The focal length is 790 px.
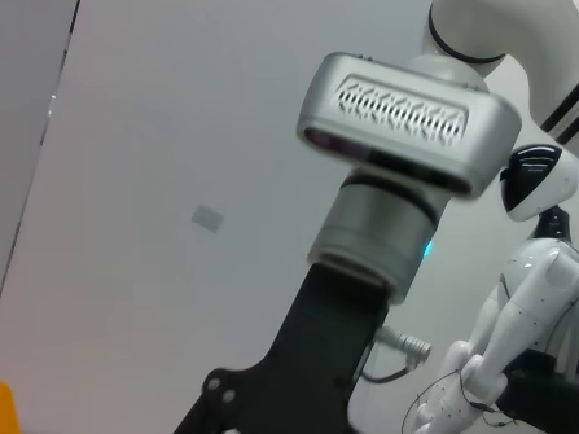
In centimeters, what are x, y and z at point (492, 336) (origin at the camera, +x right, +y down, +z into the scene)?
(47.2, 27.7, 184.4)

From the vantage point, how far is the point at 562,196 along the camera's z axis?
6.610 feet

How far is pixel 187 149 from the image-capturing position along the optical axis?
82.8 cm

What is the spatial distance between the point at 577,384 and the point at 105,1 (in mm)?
1555

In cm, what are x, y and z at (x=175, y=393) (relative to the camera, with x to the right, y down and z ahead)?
(-11.7, 18.1, 81.5)

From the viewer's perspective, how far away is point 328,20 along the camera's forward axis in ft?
2.687

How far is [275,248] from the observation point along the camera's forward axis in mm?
813

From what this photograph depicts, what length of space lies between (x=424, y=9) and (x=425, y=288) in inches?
66.33

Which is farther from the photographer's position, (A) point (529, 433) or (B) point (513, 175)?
(A) point (529, 433)

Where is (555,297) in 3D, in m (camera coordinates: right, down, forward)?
(0.598, 0.181, 1.792)

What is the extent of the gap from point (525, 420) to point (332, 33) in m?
1.377

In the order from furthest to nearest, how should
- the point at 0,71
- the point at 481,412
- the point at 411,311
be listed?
1. the point at 411,311
2. the point at 481,412
3. the point at 0,71

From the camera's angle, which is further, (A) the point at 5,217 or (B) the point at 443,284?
(B) the point at 443,284

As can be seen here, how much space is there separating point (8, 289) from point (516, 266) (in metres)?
1.391

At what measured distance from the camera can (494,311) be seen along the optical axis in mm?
2039

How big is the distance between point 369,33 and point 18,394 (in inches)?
20.64

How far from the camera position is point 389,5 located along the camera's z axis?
0.813 metres

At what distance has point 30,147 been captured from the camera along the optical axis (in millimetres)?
833

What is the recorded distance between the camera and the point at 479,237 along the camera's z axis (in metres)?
2.408

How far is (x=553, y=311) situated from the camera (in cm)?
180.2

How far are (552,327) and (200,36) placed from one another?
129.9cm

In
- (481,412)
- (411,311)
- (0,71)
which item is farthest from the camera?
(411,311)

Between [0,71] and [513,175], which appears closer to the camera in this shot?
[0,71]
